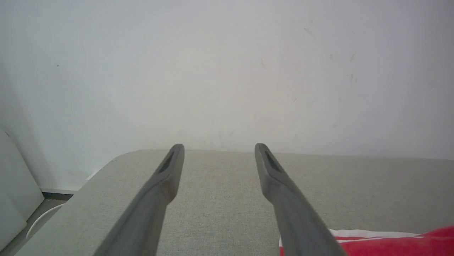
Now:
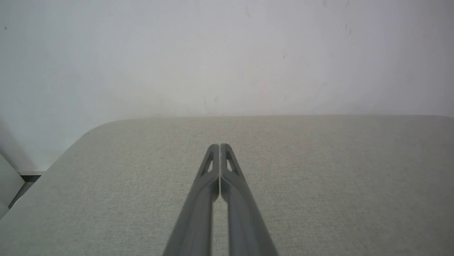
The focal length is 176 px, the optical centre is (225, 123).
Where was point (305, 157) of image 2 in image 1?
[313, 198]
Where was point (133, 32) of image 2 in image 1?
[163, 74]
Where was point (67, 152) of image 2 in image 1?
[96, 177]
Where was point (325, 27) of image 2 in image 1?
[333, 75]
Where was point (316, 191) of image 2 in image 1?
hidden
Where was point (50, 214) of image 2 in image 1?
[83, 235]
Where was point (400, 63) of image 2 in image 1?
[408, 107]
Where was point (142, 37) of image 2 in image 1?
[170, 78]
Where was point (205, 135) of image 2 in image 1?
[220, 170]
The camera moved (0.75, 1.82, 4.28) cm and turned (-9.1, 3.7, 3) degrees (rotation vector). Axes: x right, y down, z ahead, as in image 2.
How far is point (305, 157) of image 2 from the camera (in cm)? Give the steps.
In image 1: (313, 198)
Lens distortion: small
Corrected for the turn = (313, 198) rotated by (9.1, -3.7, -3) degrees = (298, 161)
Disparity in x = 298 - 305 = -7 px, too small to triangulate
Depth by eye ~ 28.3 cm
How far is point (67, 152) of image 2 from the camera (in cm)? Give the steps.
In image 1: (96, 177)
Lens distortion: too large to triangulate
Depth by eye ~ 34.1 cm
